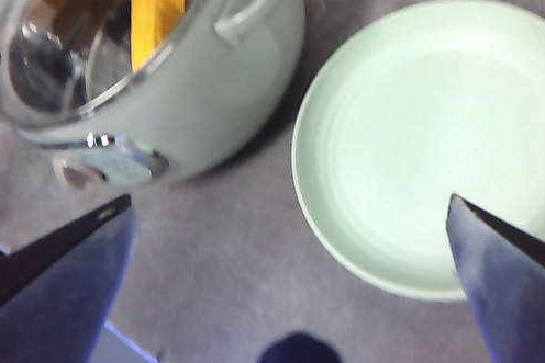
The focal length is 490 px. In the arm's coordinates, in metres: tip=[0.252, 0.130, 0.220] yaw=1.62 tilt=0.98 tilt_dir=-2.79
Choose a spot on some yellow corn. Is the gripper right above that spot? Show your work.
Yellow corn: at (154, 14)
Going straight down, the gripper lands at: (431, 323)
Offset right in the picture ≈ -0.173 m
Offset up in the picture ≈ 0.227 m
Picture right, in the arm's axes = (cos(yaw), sin(yaw)) = (cos(1.62), sin(1.62)) = (-0.049, 0.999)
Picture up, in the arm's axes = (-sin(yaw), cos(yaw)) = (-0.999, -0.049)
Move = offset right · picture right + offset up · picture up = -0.173 · (-0.049, 0.999) + 0.227 · (-0.999, -0.049) = (-0.218, -0.184) m
New position = tip + move = (0.252, 0.130) + (-0.218, -0.184) = (0.034, -0.054) m
Length of the move = √((-0.218)² + (-0.184)²) = 0.285 m
Lined up (within 0.02 m)? 0.285 ≥ 0.02, so no
